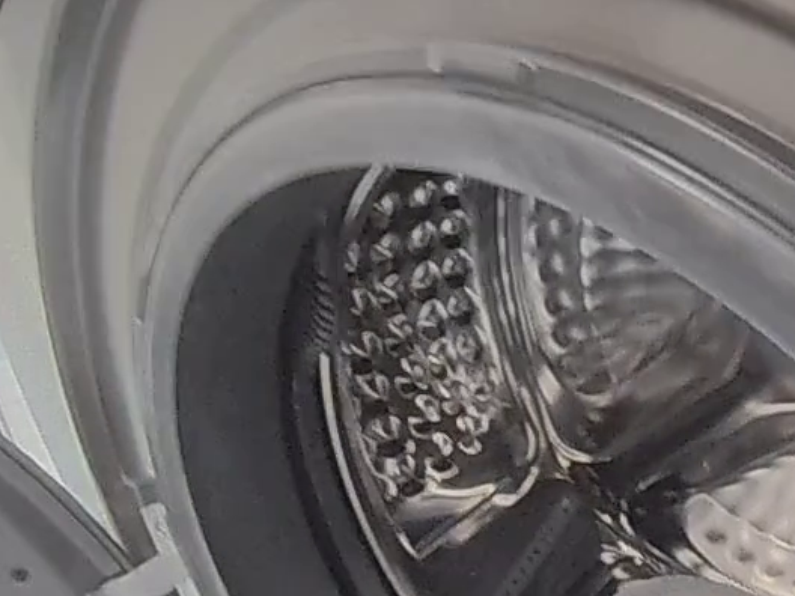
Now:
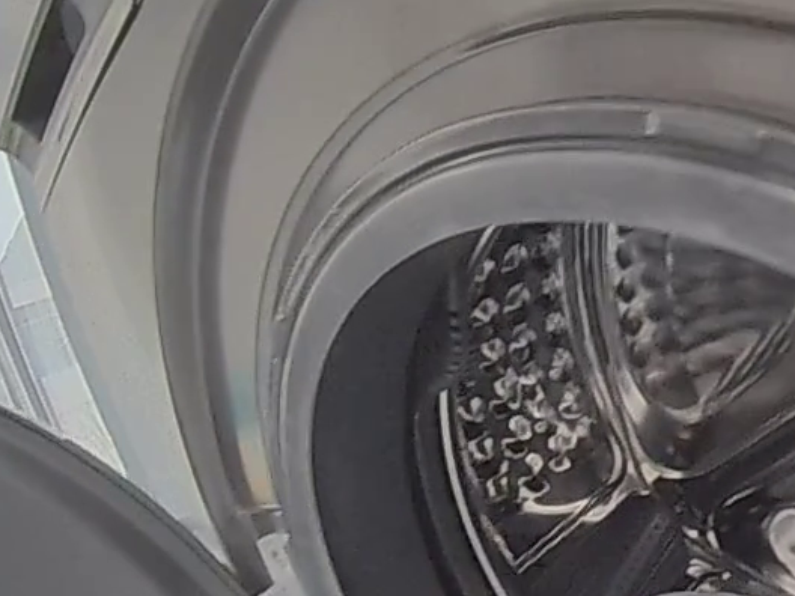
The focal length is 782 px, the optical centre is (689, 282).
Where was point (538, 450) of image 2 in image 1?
[447, 431]
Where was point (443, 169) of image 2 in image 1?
[272, 112]
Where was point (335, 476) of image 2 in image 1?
[203, 441]
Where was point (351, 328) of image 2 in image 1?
[208, 285]
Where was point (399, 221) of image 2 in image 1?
[236, 168]
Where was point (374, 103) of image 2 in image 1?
[219, 50]
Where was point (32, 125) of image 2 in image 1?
out of view
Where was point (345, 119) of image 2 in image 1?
[196, 69]
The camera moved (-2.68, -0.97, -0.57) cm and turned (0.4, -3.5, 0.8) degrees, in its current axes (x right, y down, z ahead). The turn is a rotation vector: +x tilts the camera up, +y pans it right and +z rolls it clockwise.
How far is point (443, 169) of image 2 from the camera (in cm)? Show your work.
In image 1: (272, 112)
Lens distortion: too large to triangulate
Depth ≈ 16.4 cm
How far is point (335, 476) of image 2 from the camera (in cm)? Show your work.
In image 1: (203, 441)
Lens distortion: too large to triangulate
Depth ≈ 25.5 cm
